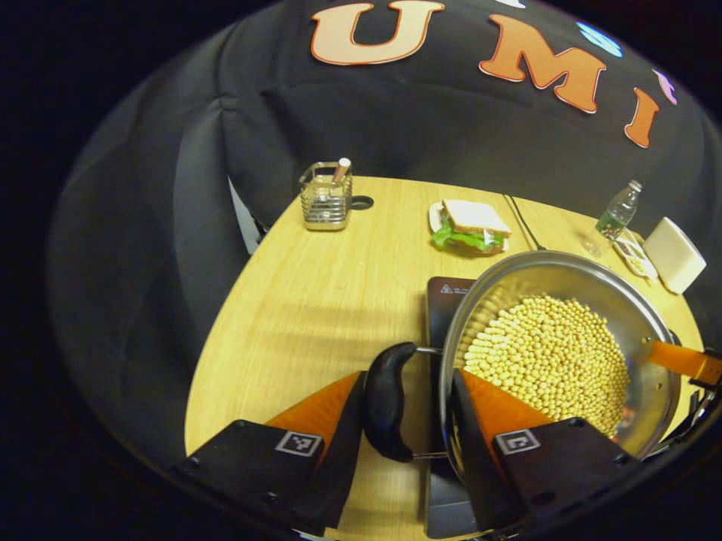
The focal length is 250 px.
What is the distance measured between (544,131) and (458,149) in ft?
0.727

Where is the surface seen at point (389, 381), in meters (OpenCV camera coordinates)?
(0.013, 0.070, 0.120)

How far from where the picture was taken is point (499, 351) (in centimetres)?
16.9

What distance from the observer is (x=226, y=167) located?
564 millimetres

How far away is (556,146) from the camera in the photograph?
0.345 meters

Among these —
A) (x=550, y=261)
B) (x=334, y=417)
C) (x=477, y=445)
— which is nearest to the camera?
(x=477, y=445)

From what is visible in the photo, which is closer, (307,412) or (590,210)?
(307,412)

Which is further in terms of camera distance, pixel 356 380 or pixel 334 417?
pixel 356 380

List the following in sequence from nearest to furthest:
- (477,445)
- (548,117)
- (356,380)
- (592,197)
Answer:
(477,445)
(356,380)
(548,117)
(592,197)

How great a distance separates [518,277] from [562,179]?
50.7 cm

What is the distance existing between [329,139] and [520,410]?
24.03 inches

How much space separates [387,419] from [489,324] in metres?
0.137

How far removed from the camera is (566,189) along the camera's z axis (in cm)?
42.9

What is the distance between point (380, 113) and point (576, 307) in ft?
1.743

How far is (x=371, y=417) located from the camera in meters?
0.103

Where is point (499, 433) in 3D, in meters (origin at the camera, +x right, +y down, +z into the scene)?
(0.051, 0.075, 0.063)

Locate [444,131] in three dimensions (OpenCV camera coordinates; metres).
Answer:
(0.165, -0.348, 0.419)

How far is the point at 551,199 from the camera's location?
0.474m

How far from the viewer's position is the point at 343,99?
15.52 inches

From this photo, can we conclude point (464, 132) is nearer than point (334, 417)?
No

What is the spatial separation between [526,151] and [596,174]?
246 mm

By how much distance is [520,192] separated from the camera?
19.40 inches

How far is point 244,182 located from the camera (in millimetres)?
614
